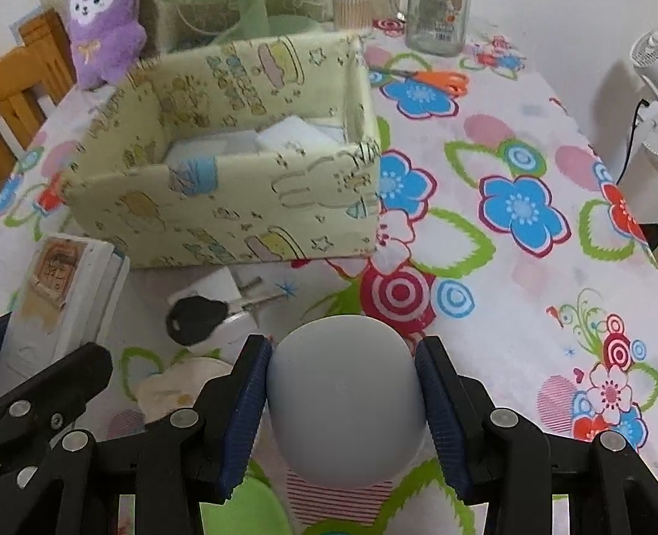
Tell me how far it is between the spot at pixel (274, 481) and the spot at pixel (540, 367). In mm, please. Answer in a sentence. A straight line from the spot at pixel (274, 481) to the spot at pixel (540, 367) would be 175 mm long.
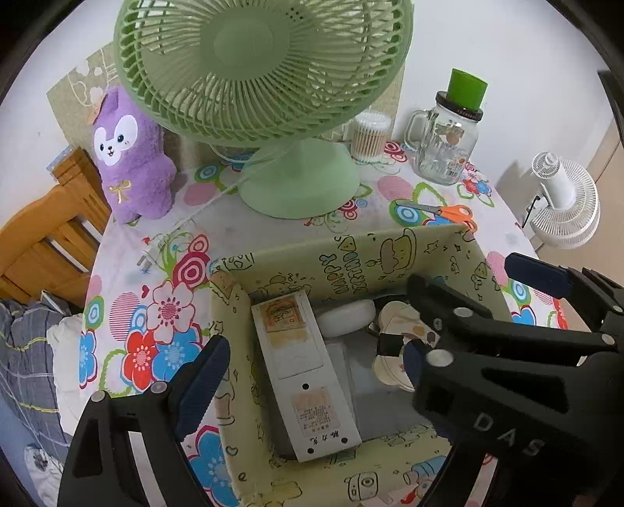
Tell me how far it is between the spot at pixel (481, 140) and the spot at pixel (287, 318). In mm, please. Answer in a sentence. A straight line from the spot at pixel (481, 140) to the spot at pixel (287, 318) would be 610 mm long.
